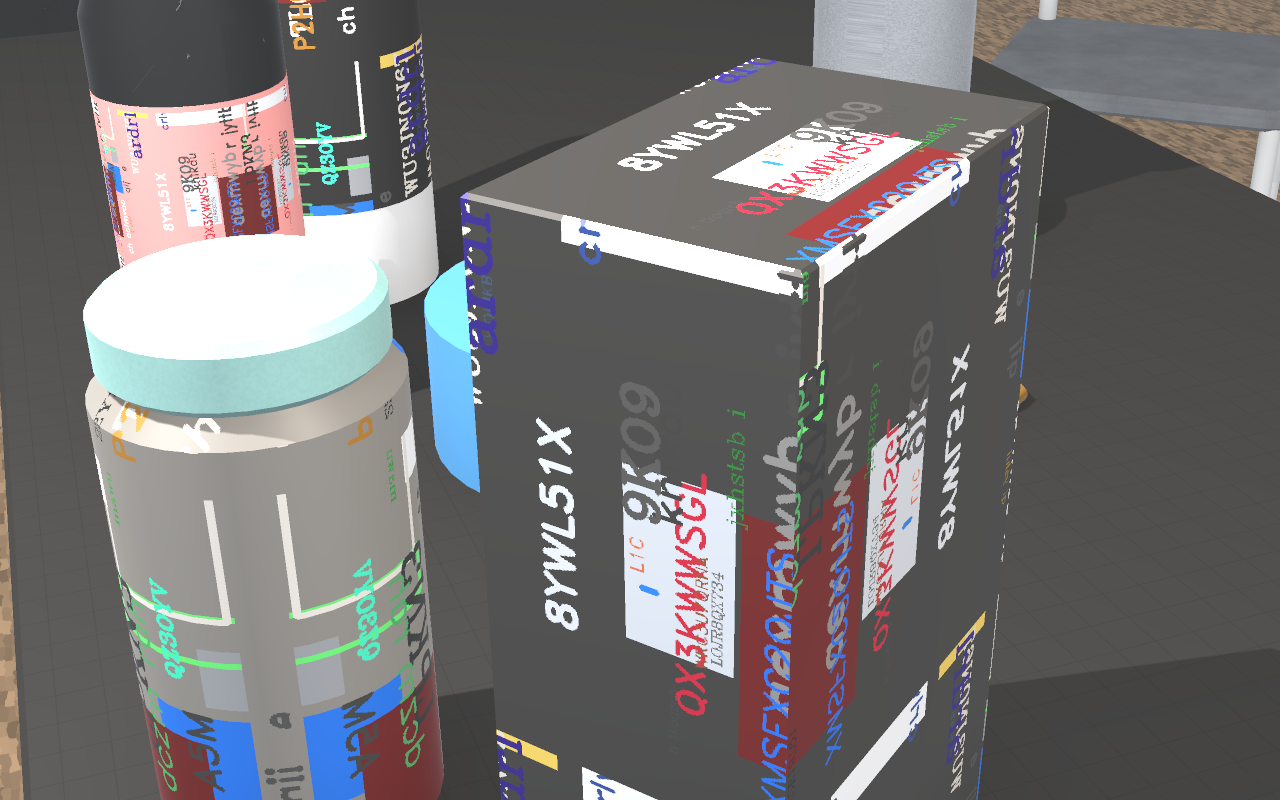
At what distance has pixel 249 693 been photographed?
1.079ft

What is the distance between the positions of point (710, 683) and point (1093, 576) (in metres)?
0.221

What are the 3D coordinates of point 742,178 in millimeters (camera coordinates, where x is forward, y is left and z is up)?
(267, -17, 36)

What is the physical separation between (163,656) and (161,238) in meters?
0.208

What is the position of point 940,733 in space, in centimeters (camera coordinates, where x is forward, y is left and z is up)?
(34.0, -6.2, -6.9)

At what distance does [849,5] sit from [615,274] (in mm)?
430

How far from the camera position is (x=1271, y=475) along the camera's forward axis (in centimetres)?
51.2

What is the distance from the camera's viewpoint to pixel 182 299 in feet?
1.040

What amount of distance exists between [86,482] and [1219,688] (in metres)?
0.342

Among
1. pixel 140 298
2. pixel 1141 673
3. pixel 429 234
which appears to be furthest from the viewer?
pixel 429 234

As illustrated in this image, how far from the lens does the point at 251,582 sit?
0.317 m

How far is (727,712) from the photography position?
275mm

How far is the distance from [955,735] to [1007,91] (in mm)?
595

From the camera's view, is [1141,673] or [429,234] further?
[429,234]

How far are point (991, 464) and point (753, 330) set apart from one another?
102mm

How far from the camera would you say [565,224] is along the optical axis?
25.3 centimetres

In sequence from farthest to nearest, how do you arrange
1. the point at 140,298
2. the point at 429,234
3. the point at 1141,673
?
the point at 429,234 > the point at 1141,673 > the point at 140,298

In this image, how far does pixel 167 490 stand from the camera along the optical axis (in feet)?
1.014

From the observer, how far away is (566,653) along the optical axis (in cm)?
29.2

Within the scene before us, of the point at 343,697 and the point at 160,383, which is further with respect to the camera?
the point at 343,697

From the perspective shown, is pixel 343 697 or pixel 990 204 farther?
pixel 343 697

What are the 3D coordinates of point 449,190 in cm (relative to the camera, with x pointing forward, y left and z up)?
(75.3, 8.8, 9.7)

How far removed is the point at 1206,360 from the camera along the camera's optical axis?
0.585 metres
